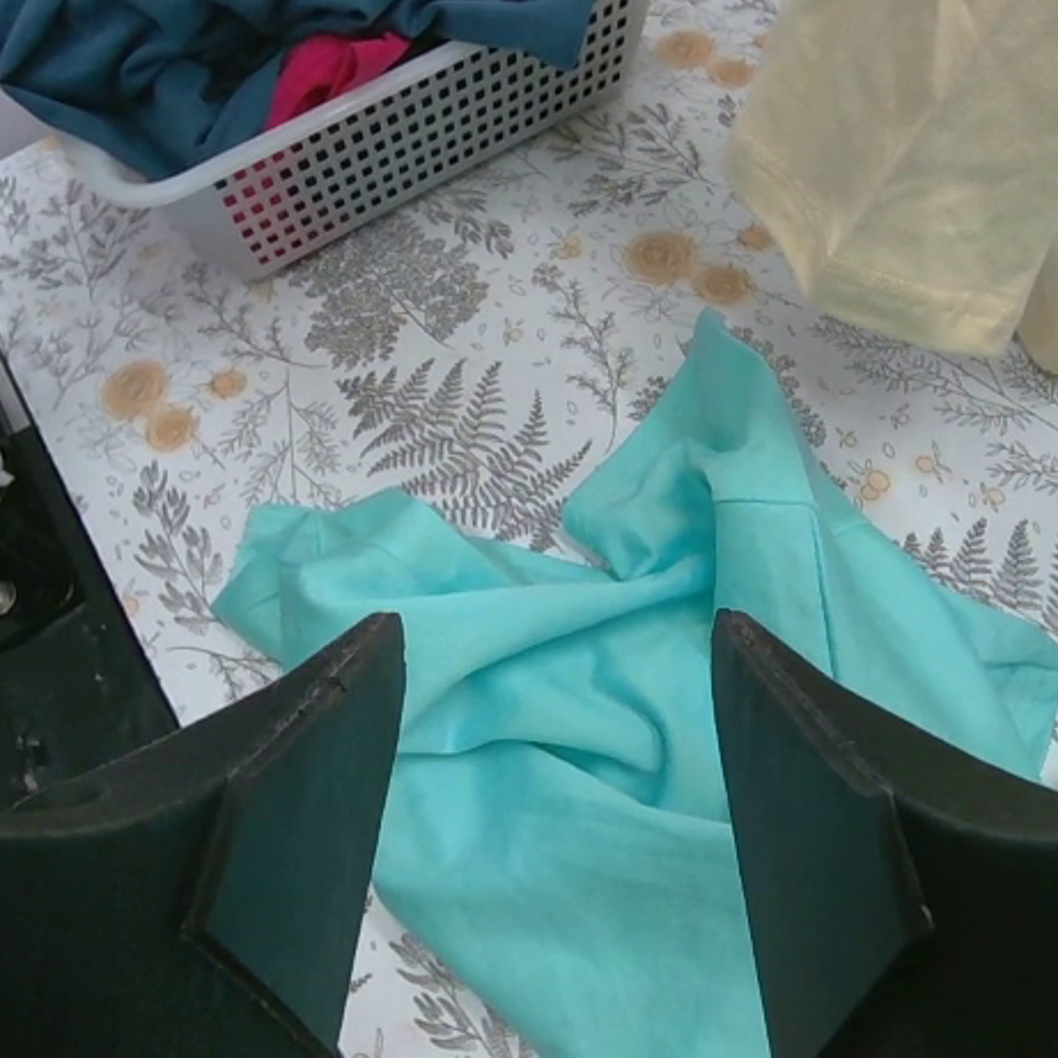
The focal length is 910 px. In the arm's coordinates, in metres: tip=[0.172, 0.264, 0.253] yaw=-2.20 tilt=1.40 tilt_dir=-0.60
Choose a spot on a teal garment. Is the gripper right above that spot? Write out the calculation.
Teal garment: at (556, 852)
Spot straight below the gripper: (630, 844)
Offset right in the image ≈ -0.027 m
Offset up in the image ≈ -0.001 m
Image right, in the arm's axes = (cos(yaw), sin(yaw)) = (cos(-2.20), sin(-2.20)) = (-0.589, -0.808)
Image up, in the arm's axes = (-sin(yaw), cos(yaw)) = (0.808, -0.589)
Move = offset right × image right + offset up × image up = -0.027 × (-0.589, -0.808) + (-0.001) × (0.808, -0.589) = (0.015, 0.022) m
Target = tip + move = (0.172, 0.264) + (0.015, 0.022) = (0.187, 0.286) m
Distance to move = √(0.015² + 0.022²) = 0.027 m
Lined up (within 0.02 m)? 0.027 ≥ 0.02, so no
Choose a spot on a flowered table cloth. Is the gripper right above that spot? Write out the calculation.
Flowered table cloth: at (460, 356)
Spot straight below the gripper: (630, 844)
Offset right in the image ≈ -0.088 m
Offset up in the image ≈ 0.261 m
Image right, in the arm's axes = (cos(yaw), sin(yaw)) = (cos(-2.20), sin(-2.20)) = (-0.589, -0.808)
Image up, in the arm's axes = (-sin(yaw), cos(yaw)) = (0.808, -0.589)
Move = offset right × image right + offset up × image up = -0.088 × (-0.589, -0.808) + 0.261 × (0.808, -0.589) = (0.263, -0.083) m
Target = tip + move = (0.172, 0.264) + (0.263, -0.083) = (0.435, 0.181) m
Distance to move = √(0.263² + (-0.083)²) = 0.276 m
Lined up (within 0.02 m)? 0.276 ≥ 0.02, so no
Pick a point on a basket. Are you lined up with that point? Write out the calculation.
Basket: at (267, 203)
Spot straight below the gripper: (630, 844)
Offset right in the image ≈ -0.176 m
Offset up in the image ≈ 0.313 m
Image right, in the arm's axes = (cos(yaw), sin(yaw)) = (cos(-2.20), sin(-2.20)) = (-0.589, -0.808)
Image up, in the arm's axes = (-sin(yaw), cos(yaw)) = (0.808, -0.589)
Move = offset right × image right + offset up × image up = -0.176 × (-0.589, -0.808) + 0.313 × (0.808, -0.589) = (0.357, -0.042) m
Target = tip + move = (0.172, 0.264) + (0.357, -0.042) = (0.529, 0.222) m
Distance to move = √(0.357² + (-0.042)²) = 0.359 m
Lined up (within 0.02 m)? 0.359 ≥ 0.02, so no
